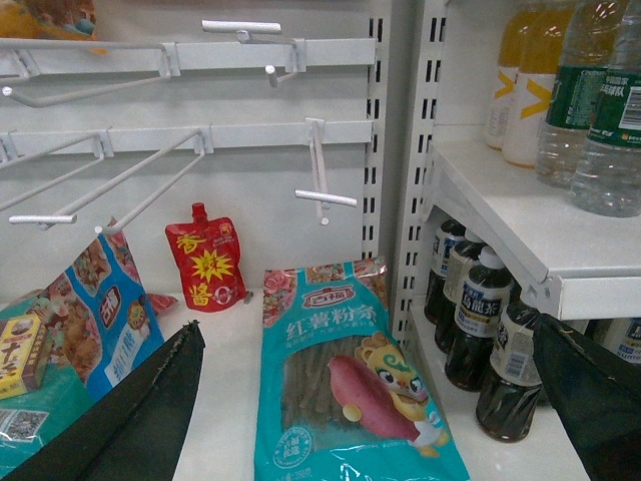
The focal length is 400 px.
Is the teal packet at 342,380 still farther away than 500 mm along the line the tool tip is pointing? No.
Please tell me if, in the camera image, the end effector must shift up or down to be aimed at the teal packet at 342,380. Move down in the image.
